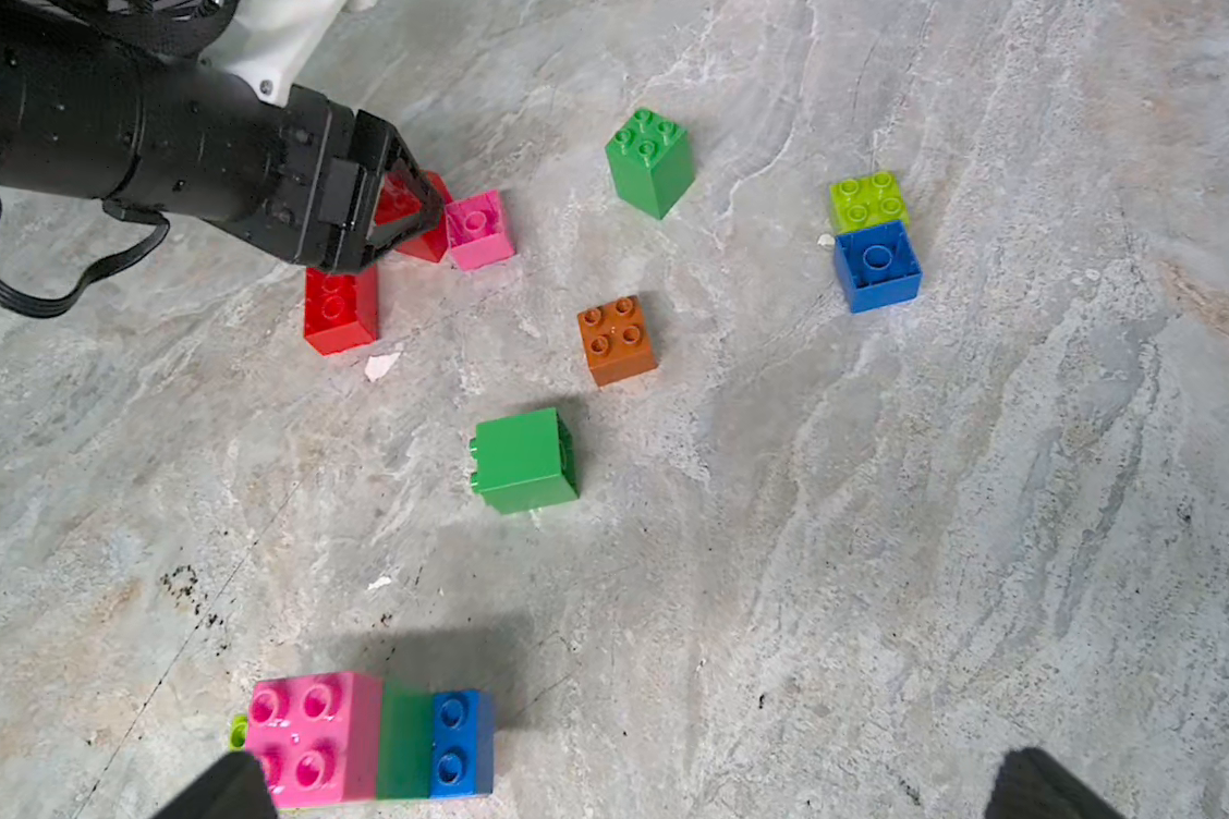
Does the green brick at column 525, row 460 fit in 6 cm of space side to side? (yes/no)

Yes

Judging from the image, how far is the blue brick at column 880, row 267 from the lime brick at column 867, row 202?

That's roughly 3.9 cm.

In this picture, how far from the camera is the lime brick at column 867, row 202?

It's 37.7 cm away.

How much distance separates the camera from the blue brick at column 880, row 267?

The depth is 35.7 cm.

